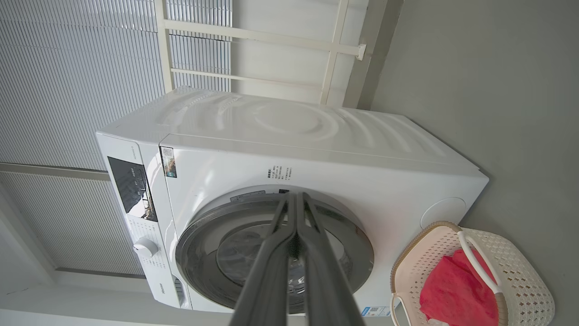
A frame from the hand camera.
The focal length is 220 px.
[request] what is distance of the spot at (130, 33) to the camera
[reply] 112.2cm.
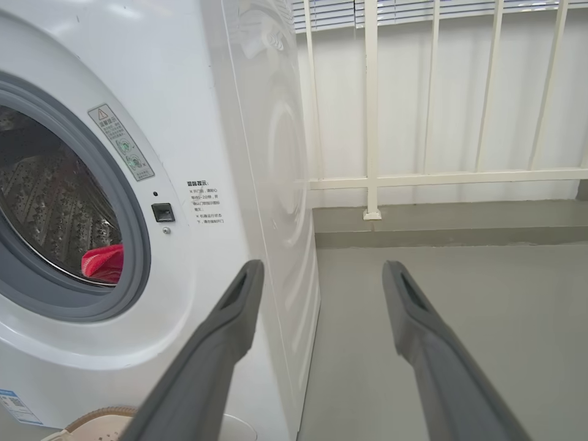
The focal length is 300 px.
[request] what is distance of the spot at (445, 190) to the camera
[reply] 122.7cm.
